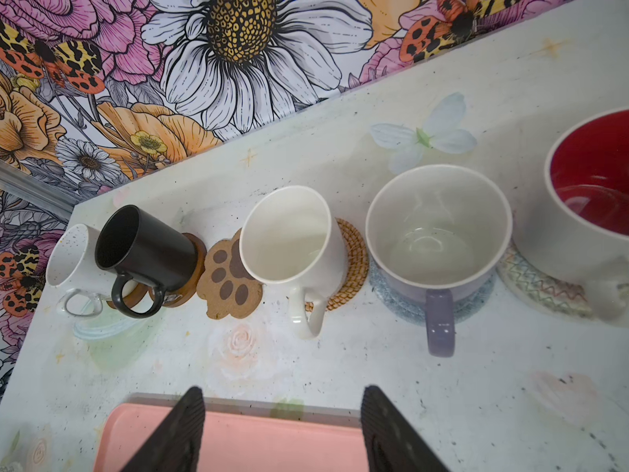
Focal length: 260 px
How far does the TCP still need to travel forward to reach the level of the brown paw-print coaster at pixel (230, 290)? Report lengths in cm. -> 22.4 centimetres.
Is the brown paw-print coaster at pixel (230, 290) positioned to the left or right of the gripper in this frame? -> Left.
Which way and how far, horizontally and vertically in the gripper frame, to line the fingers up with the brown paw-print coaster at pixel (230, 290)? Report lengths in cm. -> 6.3 centimetres left and 11.2 centimetres down.
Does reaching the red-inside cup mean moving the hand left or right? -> Right.
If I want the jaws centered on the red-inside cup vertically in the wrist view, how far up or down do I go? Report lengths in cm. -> 5.8 centimetres up.
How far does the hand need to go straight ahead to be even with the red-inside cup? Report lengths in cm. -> 12.5 centimetres.
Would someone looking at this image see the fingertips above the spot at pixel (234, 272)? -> No.
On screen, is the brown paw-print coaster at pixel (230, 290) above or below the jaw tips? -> Above.
